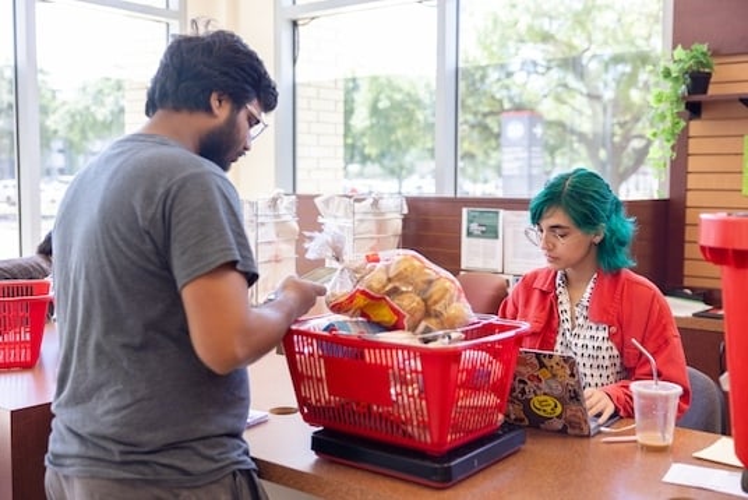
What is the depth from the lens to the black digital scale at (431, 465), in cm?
147.9
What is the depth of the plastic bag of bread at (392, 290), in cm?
153.6
